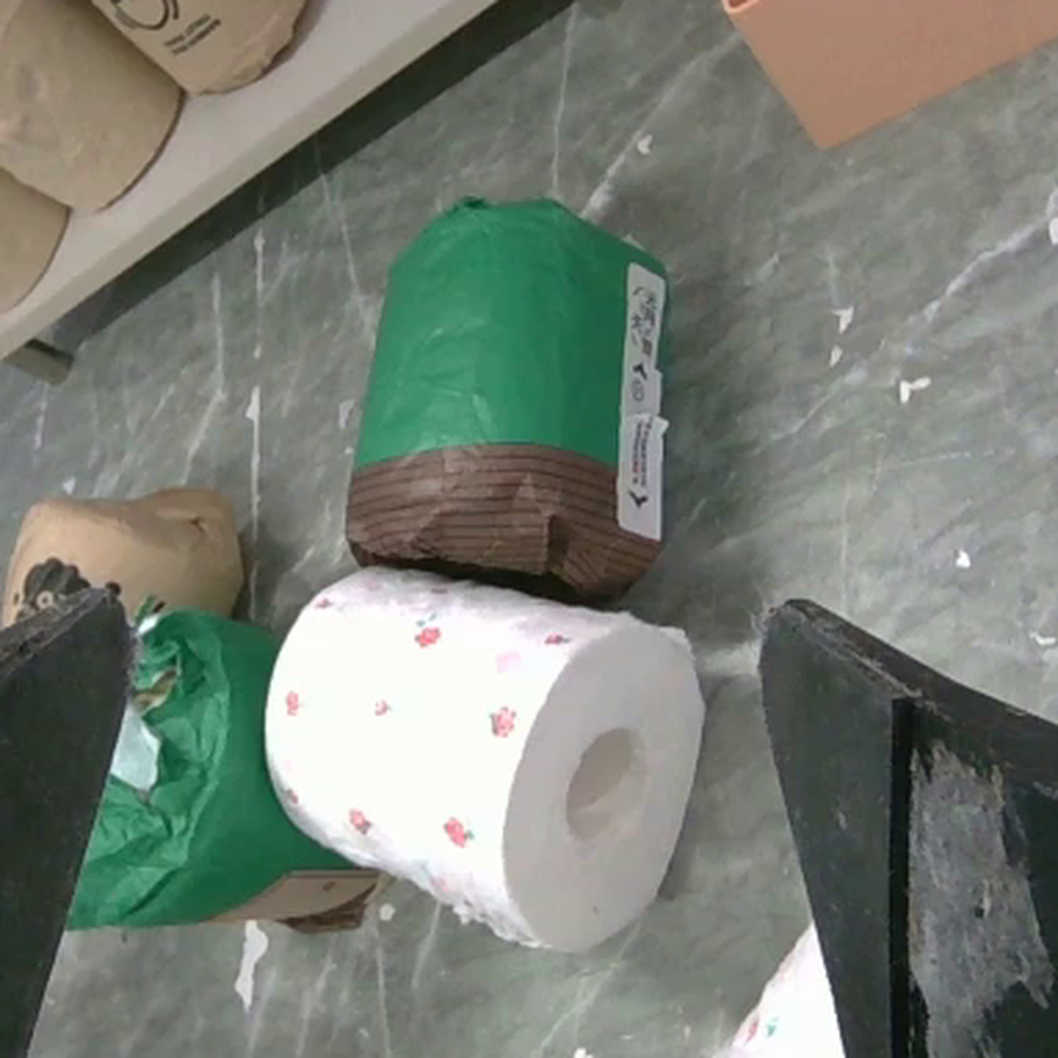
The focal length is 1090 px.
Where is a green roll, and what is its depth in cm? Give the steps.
Position in the image: (191, 846)
Edge pixels: (204, 918), (271, 636)
Apparent span = √((271 − 204)² + (918 − 636)²) = 290 px
Physical span ≈ 10.4 cm
Distance = focal length × physical span ÷ apparent span = 1090 × 10.4 ÷ 290 = 39.1 cm
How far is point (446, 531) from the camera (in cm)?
37.3
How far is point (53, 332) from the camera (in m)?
0.806
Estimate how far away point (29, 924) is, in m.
0.116
